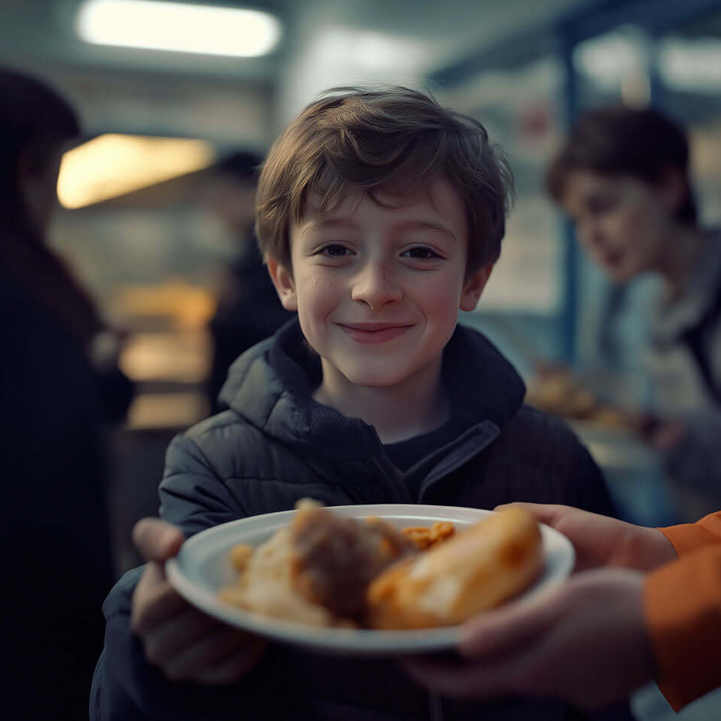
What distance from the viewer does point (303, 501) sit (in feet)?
1.61

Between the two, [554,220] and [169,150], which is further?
[169,150]

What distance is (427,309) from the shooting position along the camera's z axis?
598mm

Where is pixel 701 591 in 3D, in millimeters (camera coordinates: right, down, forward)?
(198, 134, 417)

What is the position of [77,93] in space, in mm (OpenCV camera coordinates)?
(-1423, -1343, 3606)

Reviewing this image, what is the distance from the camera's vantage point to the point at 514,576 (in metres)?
0.40

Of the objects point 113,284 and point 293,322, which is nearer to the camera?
point 293,322

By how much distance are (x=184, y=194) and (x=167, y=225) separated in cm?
68

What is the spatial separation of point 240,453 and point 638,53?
2.07 m

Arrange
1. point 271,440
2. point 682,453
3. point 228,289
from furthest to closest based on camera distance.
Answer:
point 228,289 > point 682,453 > point 271,440

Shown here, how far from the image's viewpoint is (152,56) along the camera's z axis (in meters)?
3.72

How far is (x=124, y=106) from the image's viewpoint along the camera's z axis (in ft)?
12.2

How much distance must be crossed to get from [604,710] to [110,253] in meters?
3.33

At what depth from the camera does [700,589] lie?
42cm

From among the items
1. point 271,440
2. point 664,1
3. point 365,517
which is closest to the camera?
point 365,517

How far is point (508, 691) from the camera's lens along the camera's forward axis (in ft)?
1.31

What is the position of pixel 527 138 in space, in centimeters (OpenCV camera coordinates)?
(61, -81, 262)

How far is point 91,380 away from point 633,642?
81cm

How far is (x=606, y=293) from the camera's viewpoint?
7.43ft

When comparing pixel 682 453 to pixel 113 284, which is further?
pixel 113 284

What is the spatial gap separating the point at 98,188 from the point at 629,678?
1266mm

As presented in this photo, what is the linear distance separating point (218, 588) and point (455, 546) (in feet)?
0.48

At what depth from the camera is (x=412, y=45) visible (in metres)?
2.93
